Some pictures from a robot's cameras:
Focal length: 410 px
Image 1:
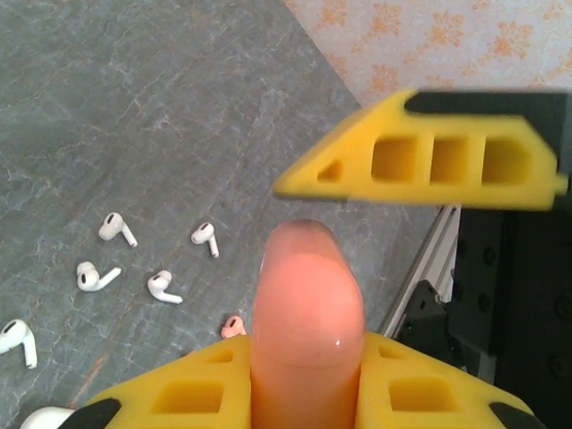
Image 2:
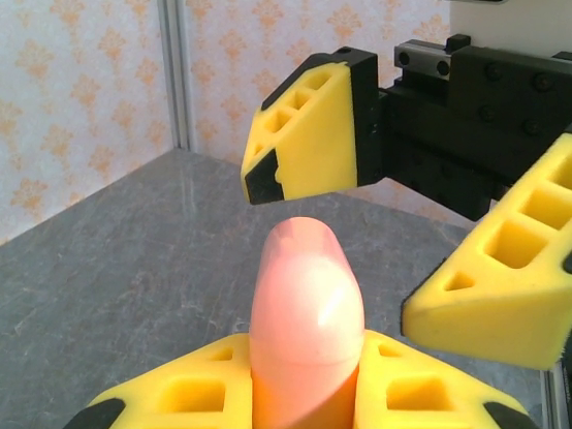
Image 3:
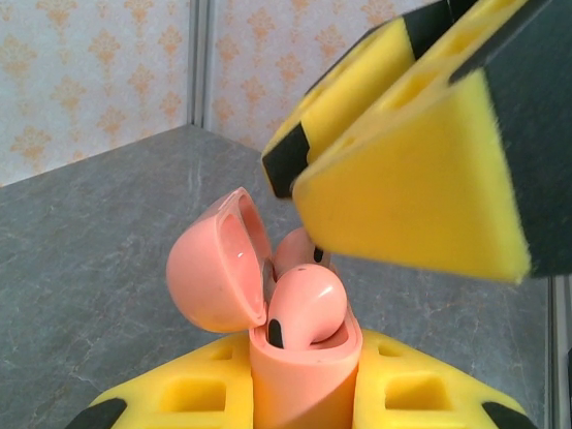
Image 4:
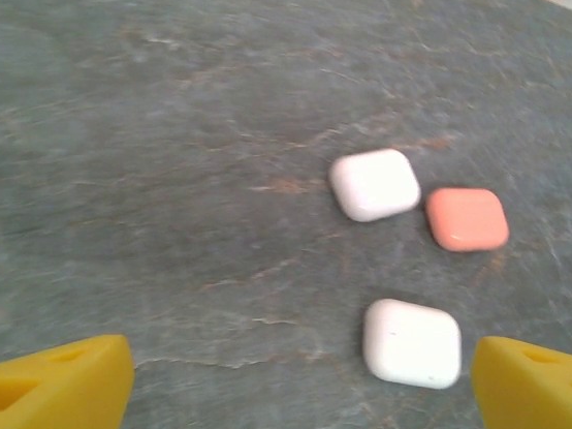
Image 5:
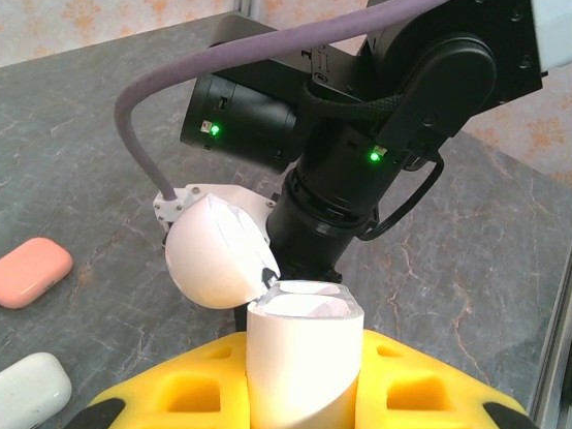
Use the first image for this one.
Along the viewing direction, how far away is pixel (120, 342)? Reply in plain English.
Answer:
Depth: 31.1 cm.
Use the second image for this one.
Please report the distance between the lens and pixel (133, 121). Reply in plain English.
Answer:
78.2 cm, roughly.
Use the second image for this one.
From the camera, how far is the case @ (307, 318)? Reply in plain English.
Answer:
The depth is 6.7 cm.
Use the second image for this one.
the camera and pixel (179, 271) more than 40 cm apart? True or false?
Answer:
True
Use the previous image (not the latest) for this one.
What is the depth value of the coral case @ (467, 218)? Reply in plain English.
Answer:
Its depth is about 27.0 cm.
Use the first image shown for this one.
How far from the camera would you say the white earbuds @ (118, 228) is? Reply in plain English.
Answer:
33.2 cm from the camera.
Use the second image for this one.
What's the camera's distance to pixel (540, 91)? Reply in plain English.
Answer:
About 12.2 cm.
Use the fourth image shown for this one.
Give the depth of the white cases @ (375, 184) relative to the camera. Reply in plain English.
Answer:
Its depth is about 25.6 cm.
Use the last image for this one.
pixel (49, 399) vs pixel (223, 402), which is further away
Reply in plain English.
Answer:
It would be pixel (49, 399).
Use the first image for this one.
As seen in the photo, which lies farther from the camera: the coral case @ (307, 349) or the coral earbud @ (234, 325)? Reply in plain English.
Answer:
The coral earbud, it's more distant.
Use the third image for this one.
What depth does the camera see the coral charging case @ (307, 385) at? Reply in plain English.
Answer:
6.7 cm.
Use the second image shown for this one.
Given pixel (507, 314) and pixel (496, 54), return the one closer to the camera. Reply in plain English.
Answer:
The closer one is pixel (507, 314).
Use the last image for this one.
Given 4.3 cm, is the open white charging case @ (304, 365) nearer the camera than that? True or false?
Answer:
False
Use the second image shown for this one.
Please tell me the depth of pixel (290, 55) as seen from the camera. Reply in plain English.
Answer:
Estimated at 71.8 cm.
